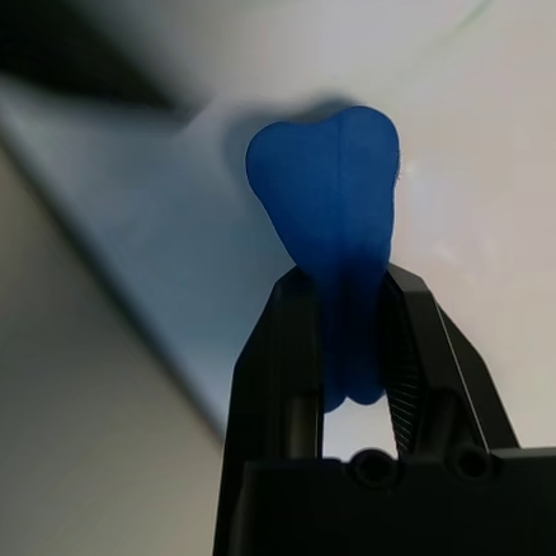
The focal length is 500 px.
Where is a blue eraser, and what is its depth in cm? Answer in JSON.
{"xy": [323, 175], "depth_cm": 11.6}
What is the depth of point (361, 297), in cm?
12.3
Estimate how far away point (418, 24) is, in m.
0.124
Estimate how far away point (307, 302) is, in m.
0.105
